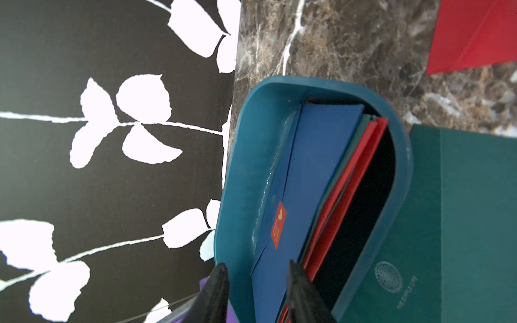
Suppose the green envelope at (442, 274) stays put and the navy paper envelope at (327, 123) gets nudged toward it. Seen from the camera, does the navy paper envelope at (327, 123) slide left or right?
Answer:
Right
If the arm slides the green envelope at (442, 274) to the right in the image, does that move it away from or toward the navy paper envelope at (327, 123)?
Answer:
Away from
